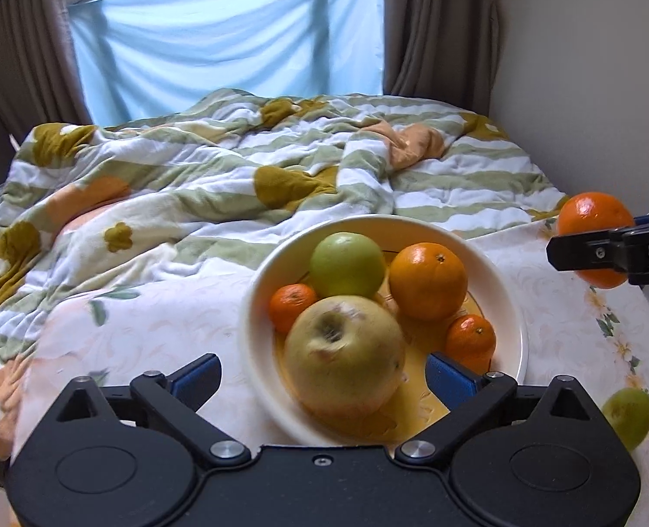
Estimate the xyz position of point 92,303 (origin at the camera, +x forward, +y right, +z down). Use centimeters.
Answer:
(25.0, -22.2, 3.5)

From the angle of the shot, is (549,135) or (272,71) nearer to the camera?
(549,135)

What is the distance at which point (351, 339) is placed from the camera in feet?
0.51

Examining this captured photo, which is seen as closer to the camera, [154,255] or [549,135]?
[154,255]

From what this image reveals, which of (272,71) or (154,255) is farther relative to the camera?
(272,71)

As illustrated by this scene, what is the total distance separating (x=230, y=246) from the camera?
0.55 m

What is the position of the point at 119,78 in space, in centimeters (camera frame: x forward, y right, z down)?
(100.2, -86.1, -80.5)

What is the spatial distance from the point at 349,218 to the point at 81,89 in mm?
1341

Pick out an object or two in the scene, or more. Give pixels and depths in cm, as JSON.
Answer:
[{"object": "bowl", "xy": [258, 292], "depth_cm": 21.6}, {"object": "yellow apple", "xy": [345, 356], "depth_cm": 15.2}]

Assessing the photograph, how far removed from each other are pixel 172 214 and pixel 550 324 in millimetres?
617

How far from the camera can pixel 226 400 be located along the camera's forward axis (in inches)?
7.65

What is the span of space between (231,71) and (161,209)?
2.868 feet

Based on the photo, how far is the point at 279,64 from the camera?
1.13m

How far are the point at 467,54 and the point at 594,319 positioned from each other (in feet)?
4.01

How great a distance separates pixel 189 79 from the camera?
1097 mm

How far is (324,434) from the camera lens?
0.16m

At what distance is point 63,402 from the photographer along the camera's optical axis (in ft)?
0.21

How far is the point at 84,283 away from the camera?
0.49 metres
